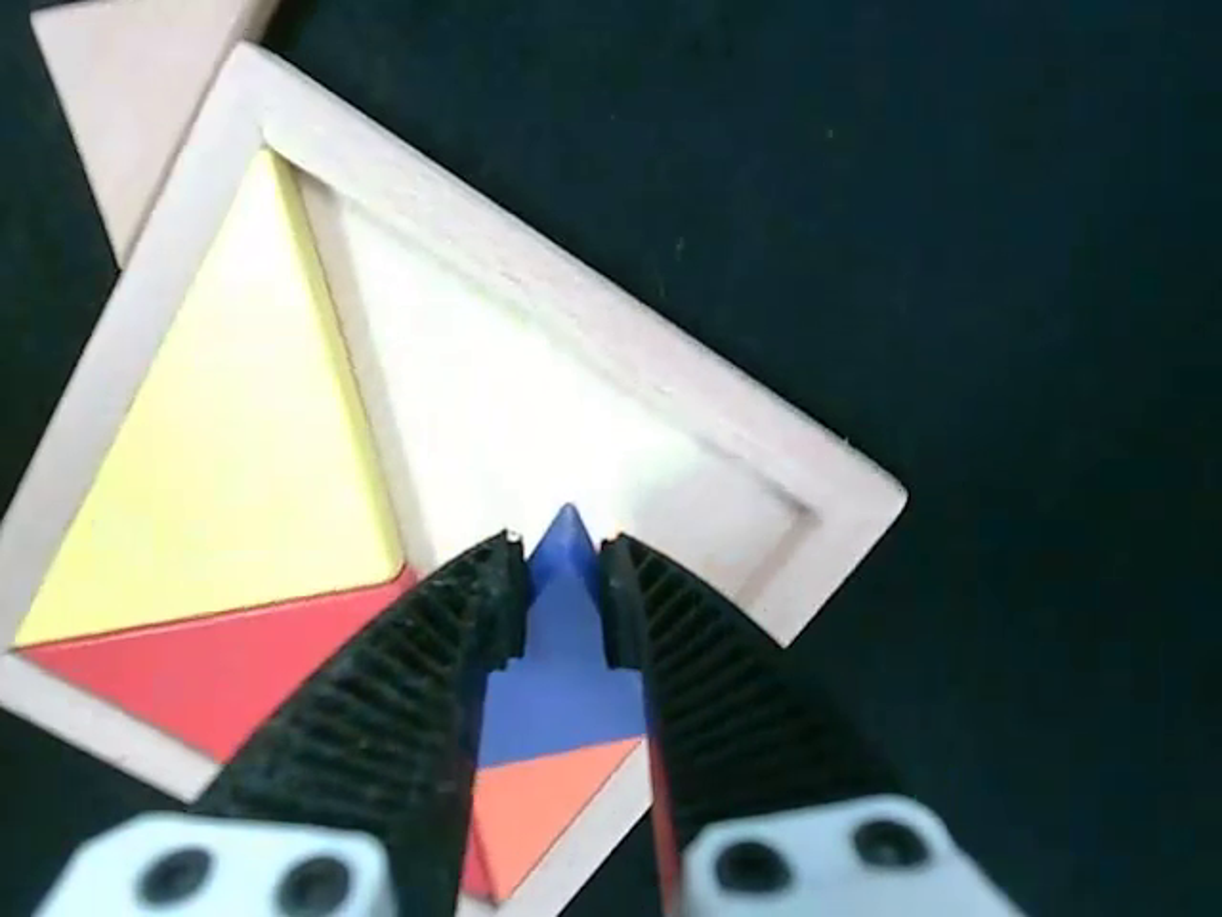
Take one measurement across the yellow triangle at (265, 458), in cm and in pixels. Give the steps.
Real size ≈ 4.8 cm
Edge pixels: (138, 395), (396, 524)
Size in the image = √((396 − 138)² + (524 − 395)²) = 288 px
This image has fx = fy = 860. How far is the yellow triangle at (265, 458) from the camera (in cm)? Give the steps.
Distance from the camera = focal length × real size / size in the image = 860 × 4.8 / 288 = 14.3 cm
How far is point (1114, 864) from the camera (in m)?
0.186
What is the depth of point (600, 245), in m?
0.144
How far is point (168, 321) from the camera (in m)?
0.143
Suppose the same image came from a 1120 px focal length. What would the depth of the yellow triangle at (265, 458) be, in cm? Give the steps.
Distance from the camera = focal length × real size / size in the image = 1120 × 4.8 / 288 = 18.7 cm
